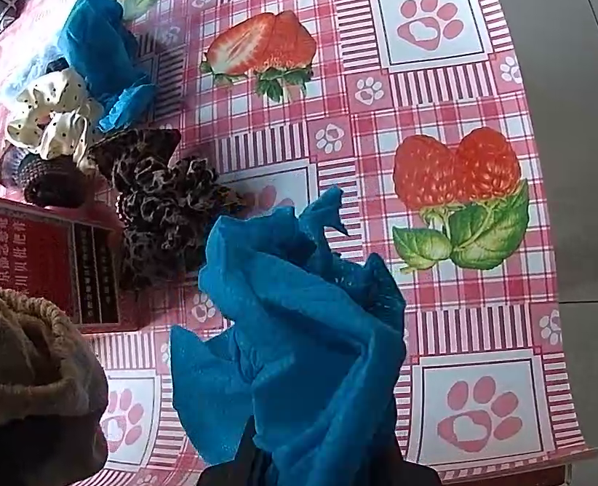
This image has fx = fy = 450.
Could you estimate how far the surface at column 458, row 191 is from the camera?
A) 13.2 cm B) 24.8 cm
B
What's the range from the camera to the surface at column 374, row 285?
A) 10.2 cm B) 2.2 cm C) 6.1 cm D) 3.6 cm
A
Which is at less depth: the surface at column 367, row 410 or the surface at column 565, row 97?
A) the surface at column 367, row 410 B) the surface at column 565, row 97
A
